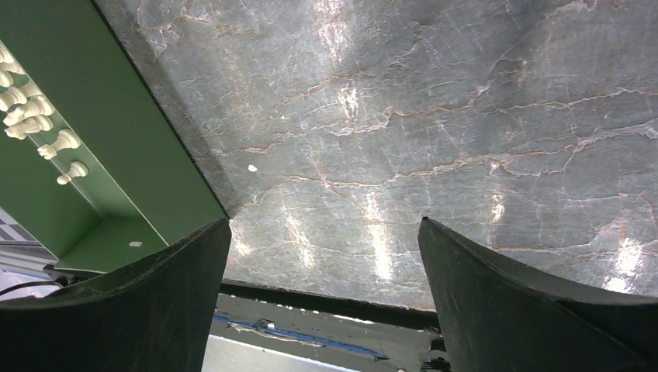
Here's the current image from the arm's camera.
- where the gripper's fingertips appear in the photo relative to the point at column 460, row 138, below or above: Below
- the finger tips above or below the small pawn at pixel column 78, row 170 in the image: Below
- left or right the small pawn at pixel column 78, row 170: Left
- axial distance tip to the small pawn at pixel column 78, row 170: 13 cm
